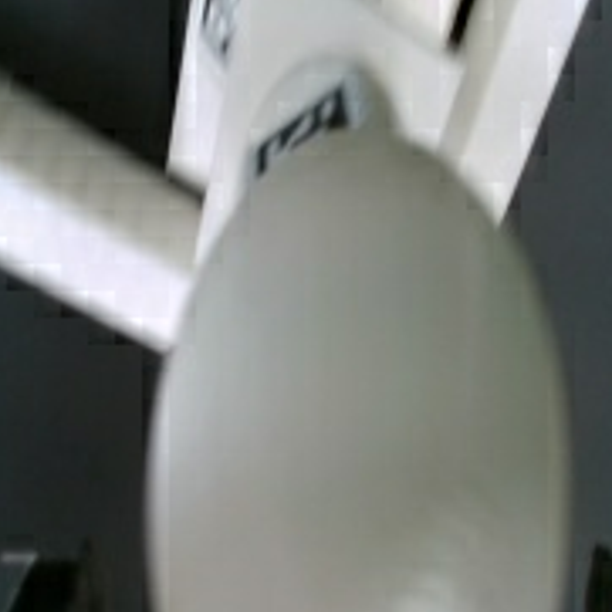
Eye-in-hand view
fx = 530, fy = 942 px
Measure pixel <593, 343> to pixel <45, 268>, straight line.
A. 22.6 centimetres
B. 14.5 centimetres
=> A
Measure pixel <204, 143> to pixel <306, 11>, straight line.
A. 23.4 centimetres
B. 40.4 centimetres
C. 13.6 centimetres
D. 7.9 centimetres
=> D
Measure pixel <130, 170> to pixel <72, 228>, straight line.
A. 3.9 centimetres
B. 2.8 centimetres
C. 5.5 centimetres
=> B
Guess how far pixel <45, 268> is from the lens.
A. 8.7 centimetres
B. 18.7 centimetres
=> B
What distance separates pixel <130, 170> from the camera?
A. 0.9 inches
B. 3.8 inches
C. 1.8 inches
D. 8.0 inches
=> D
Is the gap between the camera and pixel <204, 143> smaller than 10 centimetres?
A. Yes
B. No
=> B
